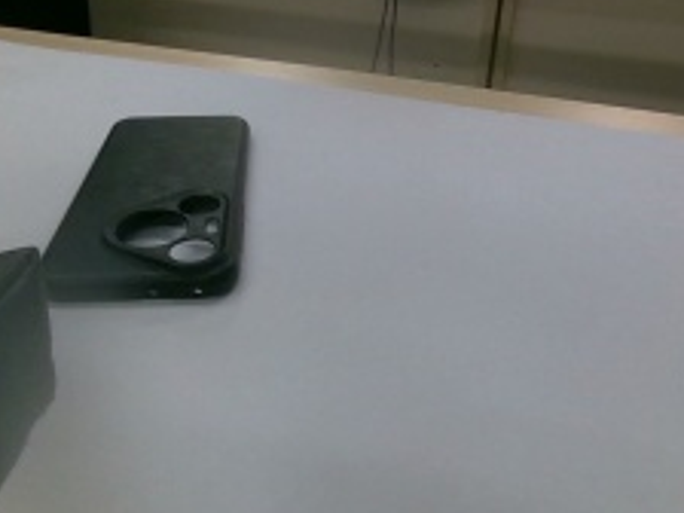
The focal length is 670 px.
Do you think the spot at (581, 456) or the black phone seen at (151, 206) is closer to the camera?
The nearer one is the spot at (581, 456).
Which is closer: the spot at (468, 111), the spot at (563, 477)?
The spot at (563, 477) is nearer the lens.
For this photo, is the spot at (264, 477) or the spot at (233, 371) closer to the camera?
Going with the spot at (264, 477).
